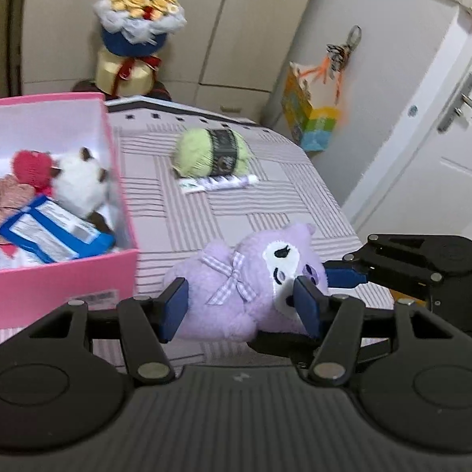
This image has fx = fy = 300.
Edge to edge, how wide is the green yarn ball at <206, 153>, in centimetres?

7.8

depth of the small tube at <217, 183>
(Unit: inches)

18.7

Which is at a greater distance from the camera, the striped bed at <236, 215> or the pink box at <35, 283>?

striped bed

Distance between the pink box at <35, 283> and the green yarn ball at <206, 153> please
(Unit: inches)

12.3

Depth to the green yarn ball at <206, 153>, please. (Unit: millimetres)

445

